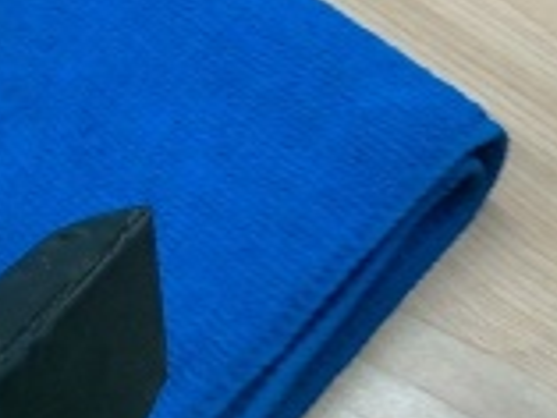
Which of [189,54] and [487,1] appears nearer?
[189,54]

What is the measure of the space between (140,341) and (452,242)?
93 mm

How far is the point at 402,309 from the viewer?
163 mm

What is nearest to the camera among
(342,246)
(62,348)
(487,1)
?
(62,348)

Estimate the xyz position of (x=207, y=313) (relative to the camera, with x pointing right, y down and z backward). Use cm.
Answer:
(-1.2, 1.9, -14.8)

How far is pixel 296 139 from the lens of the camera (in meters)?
0.16

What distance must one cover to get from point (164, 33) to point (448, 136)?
0.233 feet

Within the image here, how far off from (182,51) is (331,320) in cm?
7.2

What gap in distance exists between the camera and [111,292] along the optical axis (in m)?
0.09

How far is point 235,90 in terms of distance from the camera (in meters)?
0.17

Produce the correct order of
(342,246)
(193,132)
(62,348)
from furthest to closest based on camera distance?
(193,132), (342,246), (62,348)

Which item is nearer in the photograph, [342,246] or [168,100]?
[342,246]

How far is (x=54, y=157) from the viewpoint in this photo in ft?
0.56

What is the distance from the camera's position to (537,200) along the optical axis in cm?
17.3

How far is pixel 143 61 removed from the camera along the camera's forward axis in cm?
17.9

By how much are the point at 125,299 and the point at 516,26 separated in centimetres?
15.1

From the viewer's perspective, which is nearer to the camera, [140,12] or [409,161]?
[409,161]

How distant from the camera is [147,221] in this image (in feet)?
0.31

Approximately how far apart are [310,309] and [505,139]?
0.179ft

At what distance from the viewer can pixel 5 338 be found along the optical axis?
0.07 metres

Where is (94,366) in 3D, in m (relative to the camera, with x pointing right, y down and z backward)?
(-0.018, 0.016, -0.082)

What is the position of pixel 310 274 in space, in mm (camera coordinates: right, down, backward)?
(6, 12, -145)

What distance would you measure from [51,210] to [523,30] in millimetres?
126
